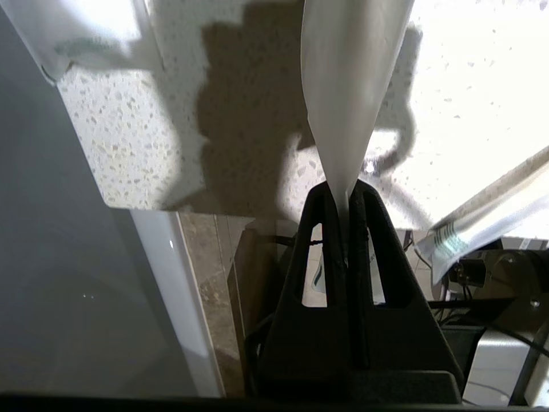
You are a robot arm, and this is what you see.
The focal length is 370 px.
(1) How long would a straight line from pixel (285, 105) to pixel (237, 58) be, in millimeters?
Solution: About 35 millimeters.
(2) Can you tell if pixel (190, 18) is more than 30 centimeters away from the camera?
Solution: No.
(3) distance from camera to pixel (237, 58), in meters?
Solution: About 0.201 meters.
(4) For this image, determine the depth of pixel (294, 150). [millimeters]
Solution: About 230 millimeters.
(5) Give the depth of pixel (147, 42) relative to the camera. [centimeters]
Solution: About 20.5 centimeters.
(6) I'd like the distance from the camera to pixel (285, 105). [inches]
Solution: About 8.3 inches.
